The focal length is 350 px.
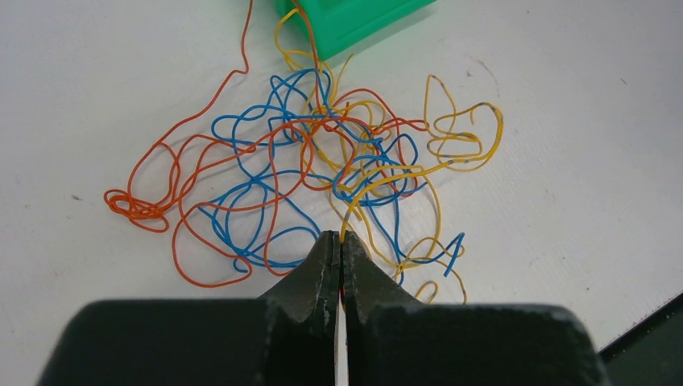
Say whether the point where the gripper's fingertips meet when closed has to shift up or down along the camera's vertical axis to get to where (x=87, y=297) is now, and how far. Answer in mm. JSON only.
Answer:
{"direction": "down", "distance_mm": 48}

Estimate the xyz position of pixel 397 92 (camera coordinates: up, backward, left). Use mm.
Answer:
(82, -277, -42)

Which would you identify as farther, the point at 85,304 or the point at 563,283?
the point at 563,283

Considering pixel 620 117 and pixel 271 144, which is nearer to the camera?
pixel 271 144

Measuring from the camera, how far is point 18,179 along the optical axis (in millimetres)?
238

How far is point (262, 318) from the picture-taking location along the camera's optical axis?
33mm

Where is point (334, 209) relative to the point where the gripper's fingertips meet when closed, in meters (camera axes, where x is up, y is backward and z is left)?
(0.009, -0.107, 0.005)

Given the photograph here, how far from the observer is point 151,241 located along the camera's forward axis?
23.9cm

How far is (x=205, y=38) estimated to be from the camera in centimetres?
26.8

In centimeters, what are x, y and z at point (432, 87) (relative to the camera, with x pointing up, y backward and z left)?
(8.8, -28.0, -7.1)

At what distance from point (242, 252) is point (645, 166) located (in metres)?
0.331

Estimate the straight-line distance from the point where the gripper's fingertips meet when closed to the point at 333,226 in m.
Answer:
0.105

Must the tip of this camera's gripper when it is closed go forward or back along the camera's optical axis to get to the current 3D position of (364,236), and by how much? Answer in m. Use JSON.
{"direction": "forward", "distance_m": 0.106}

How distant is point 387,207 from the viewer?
0.260 m

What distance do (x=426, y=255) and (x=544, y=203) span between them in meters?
0.106

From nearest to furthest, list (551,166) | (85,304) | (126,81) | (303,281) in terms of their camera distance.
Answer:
(303,281) < (85,304) < (126,81) < (551,166)

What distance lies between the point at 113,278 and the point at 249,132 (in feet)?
0.443

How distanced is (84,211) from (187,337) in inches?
10.36

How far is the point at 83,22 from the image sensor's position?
26.1 cm

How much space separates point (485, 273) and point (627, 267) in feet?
0.391

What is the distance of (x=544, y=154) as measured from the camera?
281 mm

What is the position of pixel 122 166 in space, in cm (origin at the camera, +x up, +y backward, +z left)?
(2.1, -24.6, 15.6)

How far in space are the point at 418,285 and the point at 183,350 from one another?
238 mm

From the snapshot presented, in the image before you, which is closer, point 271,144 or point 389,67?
point 271,144

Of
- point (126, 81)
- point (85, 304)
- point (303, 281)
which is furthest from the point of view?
point (126, 81)

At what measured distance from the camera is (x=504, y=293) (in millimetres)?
259

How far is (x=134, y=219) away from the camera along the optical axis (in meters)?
0.239
